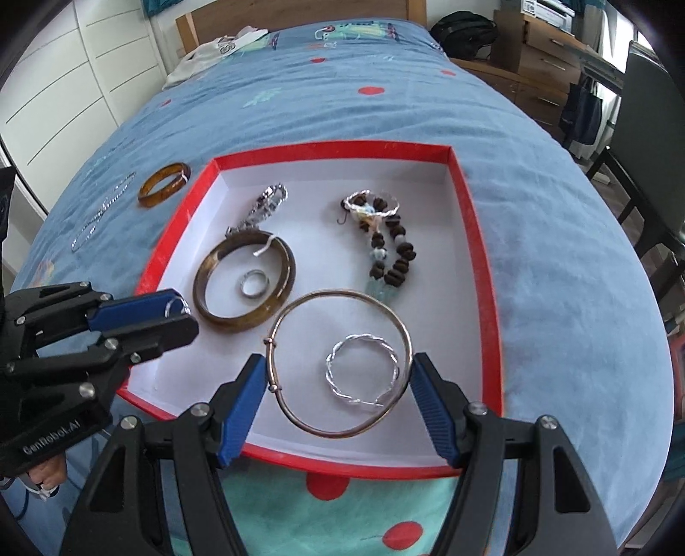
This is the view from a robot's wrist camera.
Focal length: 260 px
The depth of the spot at (267, 359) is 11.7 cm.
The spot at (341, 258) has a depth from the camera of 17.1 cm.
The spot at (277, 67) appears at a camera distance of 52.7 cm.
